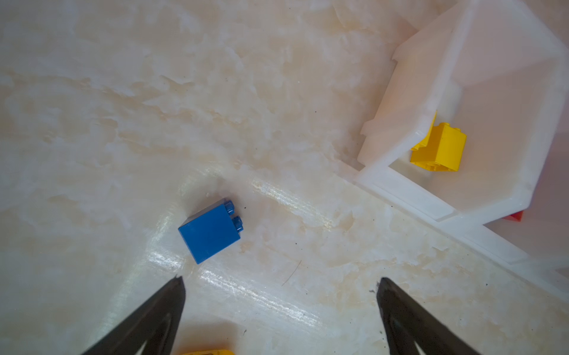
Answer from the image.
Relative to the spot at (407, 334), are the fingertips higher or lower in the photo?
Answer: higher
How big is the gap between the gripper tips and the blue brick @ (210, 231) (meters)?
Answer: 0.086 m
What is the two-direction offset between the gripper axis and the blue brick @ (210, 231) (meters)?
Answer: left by 0.055 m and down by 0.022 m
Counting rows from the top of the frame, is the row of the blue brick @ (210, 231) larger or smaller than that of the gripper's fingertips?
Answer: smaller
